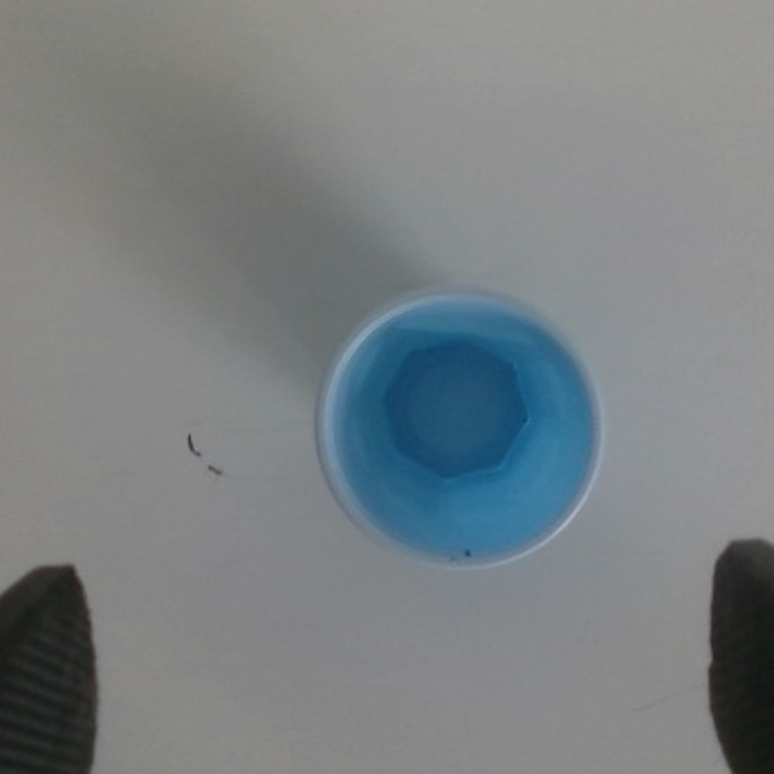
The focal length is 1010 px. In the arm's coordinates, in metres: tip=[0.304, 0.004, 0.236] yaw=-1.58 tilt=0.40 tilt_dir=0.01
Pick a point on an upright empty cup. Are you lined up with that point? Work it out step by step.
Upright empty cup: pixel (458, 429)
Spot straight below the gripper: (403, 487)
Offset right in the image ≈ 0.019 m
Offset up in the image ≈ 0.018 m
Image right, in the arm's axes = (cos(yaw), sin(yaw)) = (cos(-1.58), sin(-1.58)) = (-0.009, -1.000)
Image up, in the arm's axes = (-sin(yaw), cos(yaw)) = (1.000, -0.009)
Move = offset right · image right + offset up · image up = 0.019 · (-0.009, -1.000) + 0.018 · (1.000, -0.009) = (0.018, -0.019) m
Goal = tip + move = (0.304, 0.004) + (0.018, -0.019) = (0.322, -0.015) m
Length of the move = √(0.018² + (-0.019)²) = 0.026 m
Lined up (within 0.02 m)? 0.026 ≥ 0.02, so no
